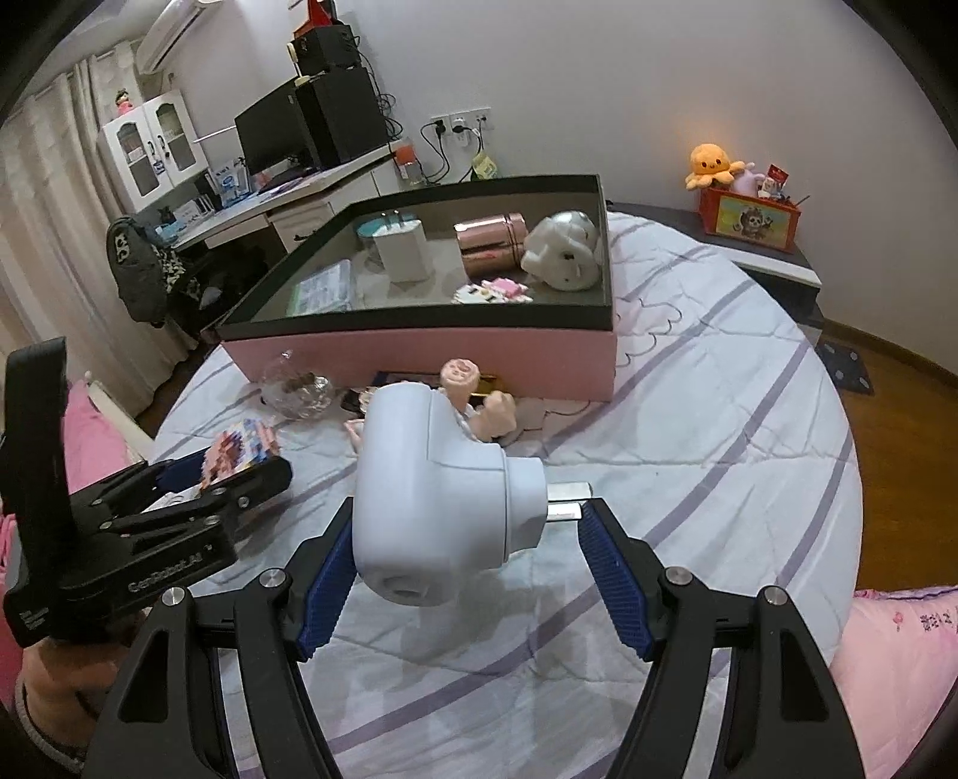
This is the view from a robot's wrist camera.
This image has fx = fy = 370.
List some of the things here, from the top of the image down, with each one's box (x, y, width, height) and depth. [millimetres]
1. black computer monitor: [235, 79, 75, 95]; 1106 mm
2. orange octopus plush: [686, 143, 61, 47]; 733 mm
3. pink and black box: [215, 175, 401, 226]; 168 mm
4. white elephant figurine: [520, 211, 81, 80]; 228 mm
5. rose gold metallic can: [455, 213, 72, 64]; 263 mm
6. clear glass ornament: [261, 351, 74, 68]; 223 mm

